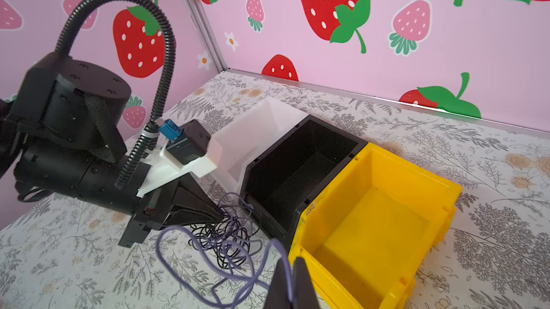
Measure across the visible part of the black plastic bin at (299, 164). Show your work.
Actual size ~ 18.0 cm
Opposite edges: (256, 222), (329, 124)
Size in the image = sqrt((329 - 256)**2 + (222 - 124)**2) = 122 px
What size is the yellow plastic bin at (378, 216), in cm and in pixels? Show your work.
Actual size ~ 18.0 cm
Opposite edges: (328, 303), (409, 162)
Size in the image = sqrt((409 - 328)**2 + (303 - 162)**2) = 163 px
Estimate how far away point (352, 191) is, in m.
0.339
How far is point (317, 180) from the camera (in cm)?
41.3
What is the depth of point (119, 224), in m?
0.455
